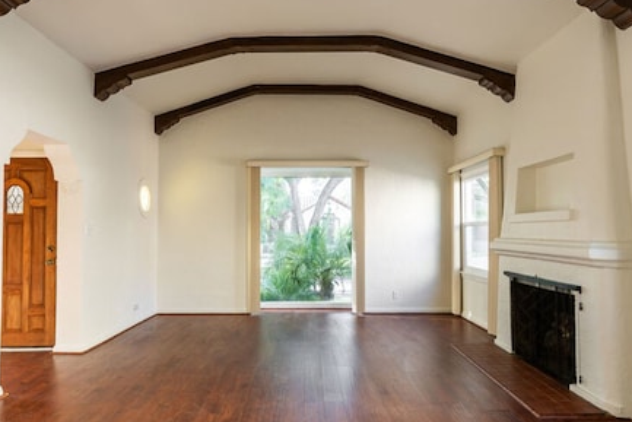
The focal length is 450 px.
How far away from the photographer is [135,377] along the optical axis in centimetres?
361

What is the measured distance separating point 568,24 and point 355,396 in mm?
3347

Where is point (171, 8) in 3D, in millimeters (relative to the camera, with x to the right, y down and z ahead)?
(-1236, -1713, 3927)

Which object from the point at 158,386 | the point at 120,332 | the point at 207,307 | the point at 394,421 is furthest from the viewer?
the point at 207,307

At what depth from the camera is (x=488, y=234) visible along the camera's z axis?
5508 mm

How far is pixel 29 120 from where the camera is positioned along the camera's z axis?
362 cm

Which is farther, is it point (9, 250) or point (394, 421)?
point (9, 250)

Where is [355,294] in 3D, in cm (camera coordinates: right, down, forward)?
(58, 126, 666)

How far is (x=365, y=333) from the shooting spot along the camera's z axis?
536 cm

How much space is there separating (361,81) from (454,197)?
2133 millimetres

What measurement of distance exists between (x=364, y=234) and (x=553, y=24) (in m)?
3.62

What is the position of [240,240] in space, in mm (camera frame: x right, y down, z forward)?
(-1161, 457, 6773)

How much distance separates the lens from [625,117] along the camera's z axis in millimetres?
3175

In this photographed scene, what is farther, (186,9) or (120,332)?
(120,332)

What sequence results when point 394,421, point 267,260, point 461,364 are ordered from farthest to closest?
point 267,260
point 461,364
point 394,421

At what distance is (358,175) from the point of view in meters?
6.79

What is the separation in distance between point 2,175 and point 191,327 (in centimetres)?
305

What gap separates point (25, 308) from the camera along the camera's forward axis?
14.8 ft

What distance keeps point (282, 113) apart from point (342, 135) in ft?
3.19

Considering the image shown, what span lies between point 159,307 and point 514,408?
5.17 m

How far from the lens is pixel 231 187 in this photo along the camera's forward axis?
22.4 ft

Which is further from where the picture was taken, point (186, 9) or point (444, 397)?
point (186, 9)

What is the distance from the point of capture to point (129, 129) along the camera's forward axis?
5.68 m
